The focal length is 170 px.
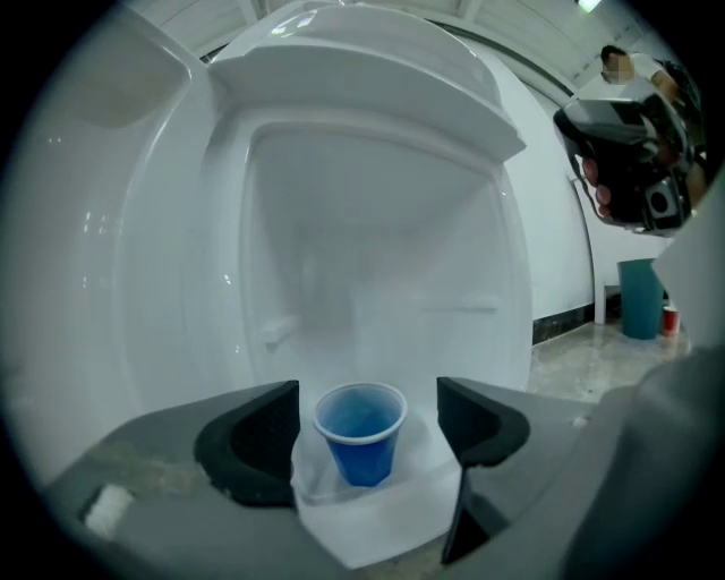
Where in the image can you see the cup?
[363, 433]

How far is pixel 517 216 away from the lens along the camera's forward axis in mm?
388
